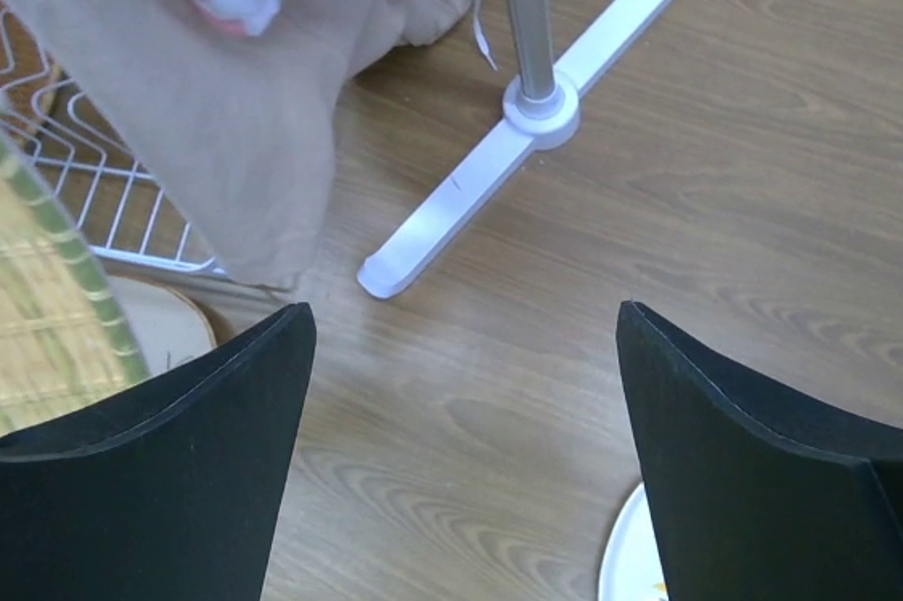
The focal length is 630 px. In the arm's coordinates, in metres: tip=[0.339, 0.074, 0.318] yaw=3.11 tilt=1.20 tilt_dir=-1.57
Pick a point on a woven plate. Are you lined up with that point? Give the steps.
Woven plate: pixel (53, 347)
Where the gripper would land if it went straight down: (523, 403)
Offset right in the picture ≈ -0.174 m
Offset up in the picture ≈ 0.010 m
Picture right, in the arm's axes = (cos(yaw), sin(yaw)) = (cos(3.11), sin(3.11)) = (-1.000, 0.032)
Picture up, in the arm's axes = (-sin(yaw), cos(yaw)) = (-0.032, -1.000)
Move = offset right * picture right + offset up * picture up = -0.174 * (-1.000, 0.032) + 0.010 * (-0.032, -1.000) = (0.174, -0.016) m
Goal = tip + move = (0.339, 0.074) + (0.174, -0.016) = (0.513, 0.058) m
Length of the move = sqrt(0.174^2 + (-0.016)^2) = 0.175 m
Lined up (within 0.02 m)? 0.175 >= 0.02, so no
